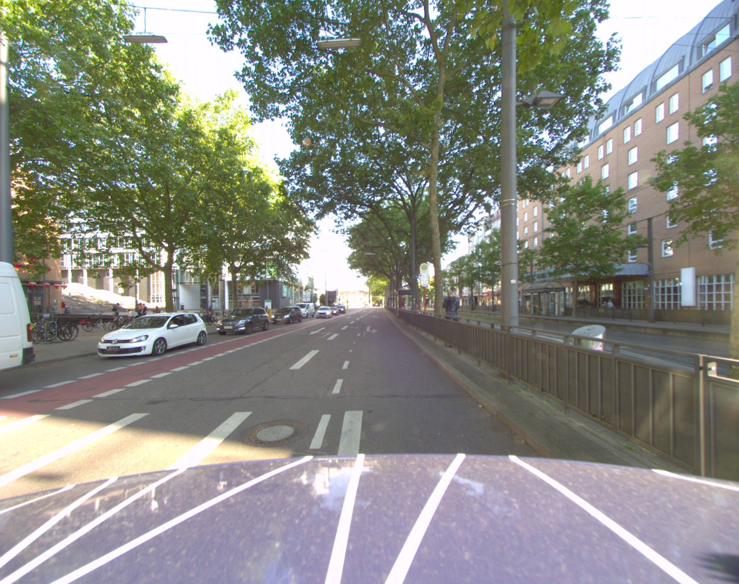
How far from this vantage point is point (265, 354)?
10.1 m

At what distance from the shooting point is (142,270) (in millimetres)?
26315

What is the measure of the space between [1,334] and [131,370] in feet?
9.61

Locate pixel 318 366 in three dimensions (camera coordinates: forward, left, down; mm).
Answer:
(8064, 1445, 2066)

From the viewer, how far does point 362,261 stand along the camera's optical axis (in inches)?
1895

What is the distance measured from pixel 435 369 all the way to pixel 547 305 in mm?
27022

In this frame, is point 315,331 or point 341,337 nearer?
point 341,337

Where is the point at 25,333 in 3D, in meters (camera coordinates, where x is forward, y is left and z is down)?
(5.92, 7.19, 0.87)

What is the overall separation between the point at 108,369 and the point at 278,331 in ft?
37.8

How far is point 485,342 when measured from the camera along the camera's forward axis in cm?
588

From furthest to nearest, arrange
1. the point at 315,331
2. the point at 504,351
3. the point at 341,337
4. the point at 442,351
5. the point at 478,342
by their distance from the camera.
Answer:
the point at 315,331, the point at 341,337, the point at 442,351, the point at 478,342, the point at 504,351

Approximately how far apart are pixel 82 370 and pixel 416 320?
12.4 meters

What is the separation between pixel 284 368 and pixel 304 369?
2.09 ft

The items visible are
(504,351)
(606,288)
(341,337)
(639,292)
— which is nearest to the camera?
(504,351)

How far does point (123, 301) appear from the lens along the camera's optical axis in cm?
5455

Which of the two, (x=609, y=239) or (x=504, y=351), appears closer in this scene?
(x=504, y=351)

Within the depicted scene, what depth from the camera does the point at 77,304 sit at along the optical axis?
4287 centimetres

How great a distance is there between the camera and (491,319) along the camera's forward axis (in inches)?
1171

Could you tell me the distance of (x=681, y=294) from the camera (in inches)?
1134

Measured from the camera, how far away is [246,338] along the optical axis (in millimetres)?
16039

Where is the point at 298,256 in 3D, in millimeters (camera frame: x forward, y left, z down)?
(32385, 7925, -3776)

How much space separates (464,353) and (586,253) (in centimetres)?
2259

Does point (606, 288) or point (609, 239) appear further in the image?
point (606, 288)
